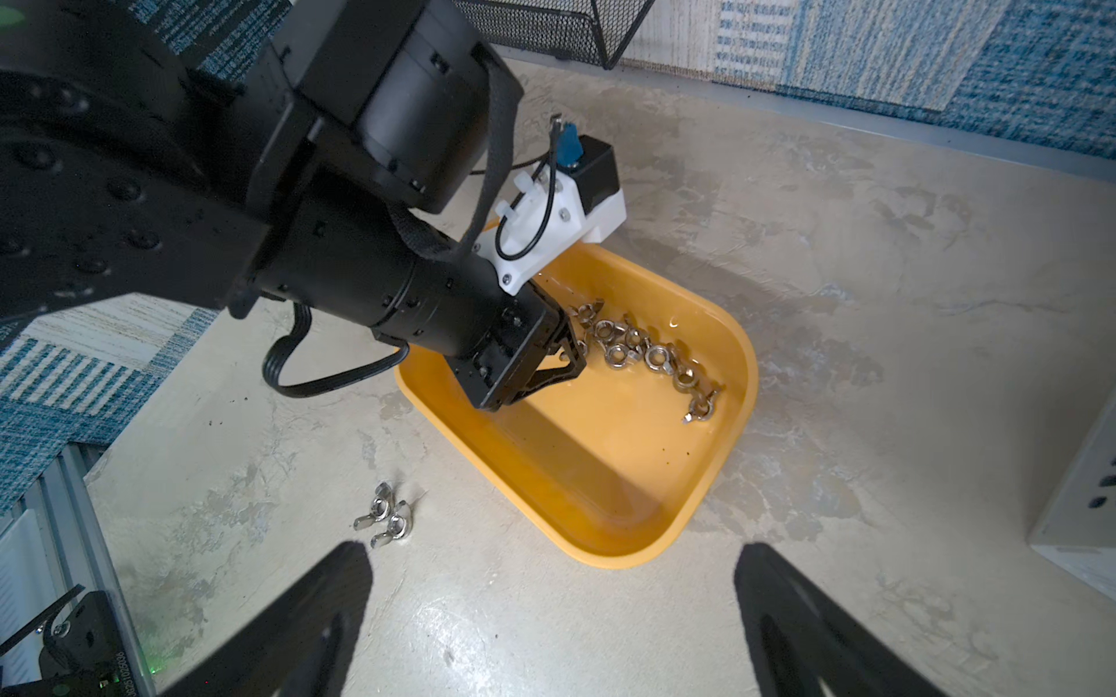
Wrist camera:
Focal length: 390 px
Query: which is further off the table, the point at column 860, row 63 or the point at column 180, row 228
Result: the point at column 180, row 228
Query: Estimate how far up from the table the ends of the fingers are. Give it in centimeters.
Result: approximately 20.1 centimetres
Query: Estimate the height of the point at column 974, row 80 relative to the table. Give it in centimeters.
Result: approximately 1.9 centimetres
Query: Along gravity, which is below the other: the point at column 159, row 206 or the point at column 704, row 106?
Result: the point at column 704, row 106
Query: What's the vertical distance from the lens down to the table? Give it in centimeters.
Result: approximately 30.4 centimetres
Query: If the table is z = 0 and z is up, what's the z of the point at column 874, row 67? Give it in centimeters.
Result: approximately 1.8 centimetres
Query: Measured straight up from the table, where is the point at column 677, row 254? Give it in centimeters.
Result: approximately 0.0 centimetres
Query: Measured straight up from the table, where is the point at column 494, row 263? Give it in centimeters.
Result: approximately 14.5 centimetres
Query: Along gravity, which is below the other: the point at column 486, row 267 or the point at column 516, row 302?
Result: the point at column 516, row 302
